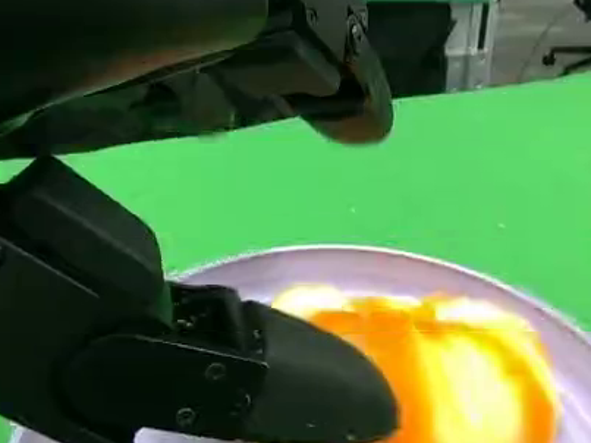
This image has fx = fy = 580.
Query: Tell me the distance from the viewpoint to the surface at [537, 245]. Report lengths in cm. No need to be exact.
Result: 31 centimetres.
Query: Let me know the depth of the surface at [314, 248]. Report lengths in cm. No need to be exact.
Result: 26 centimetres.
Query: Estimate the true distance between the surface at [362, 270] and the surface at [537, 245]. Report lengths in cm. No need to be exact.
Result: 11 centimetres.
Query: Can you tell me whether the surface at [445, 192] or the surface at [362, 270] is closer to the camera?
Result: The surface at [362, 270].
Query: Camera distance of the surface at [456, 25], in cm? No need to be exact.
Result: 84 centimetres.
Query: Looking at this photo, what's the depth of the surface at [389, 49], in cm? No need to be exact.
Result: 81 centimetres.
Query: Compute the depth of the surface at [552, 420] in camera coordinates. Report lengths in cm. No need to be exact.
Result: 18 centimetres.
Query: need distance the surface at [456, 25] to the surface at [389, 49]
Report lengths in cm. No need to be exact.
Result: 11 centimetres.
